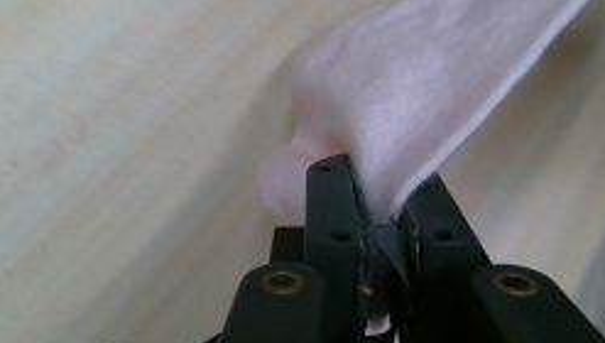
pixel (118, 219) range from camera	14.5 cm
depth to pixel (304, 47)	17.3 cm
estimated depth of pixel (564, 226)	17.8 cm
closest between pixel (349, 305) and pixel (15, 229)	Pixel (349, 305)
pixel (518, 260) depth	16.9 cm
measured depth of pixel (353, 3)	18.3 cm
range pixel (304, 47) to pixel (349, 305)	11.2 cm
